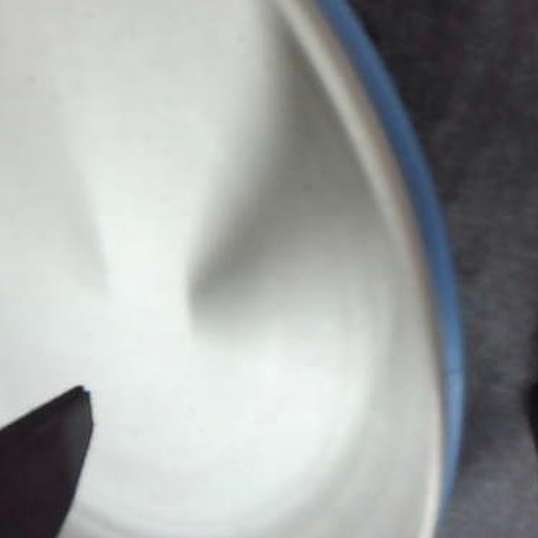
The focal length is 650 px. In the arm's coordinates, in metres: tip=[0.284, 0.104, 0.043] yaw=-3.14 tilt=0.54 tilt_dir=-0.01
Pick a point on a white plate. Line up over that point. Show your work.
White plate: pixel (121, 141)
Where the gripper would land: (347, 375)
Error right in the image ≈ -0.057 m
Error up in the image ≈ 0.042 m
Image right, in the arm's axes = (cos(yaw), sin(yaw)) = (cos(-3.14), sin(-3.14)) = (-1.000, -0.002)
Image up, in the arm's axes = (-sin(yaw), cos(yaw)) = (0.002, -1.000)
Move = error right · image right + error up · image up = -0.057 · (-1.000, -0.002) + 0.042 · (0.002, -1.000) = (0.057, -0.042) m
New position = tip + move = (0.284, 0.104) + (0.057, -0.042) = (0.341, 0.062) m
Distance to move = √(0.057² + (-0.042)²) = 0.071 m
Lined up before moving (within 0.02 m)? 0.071 ≥ 0.02, so no
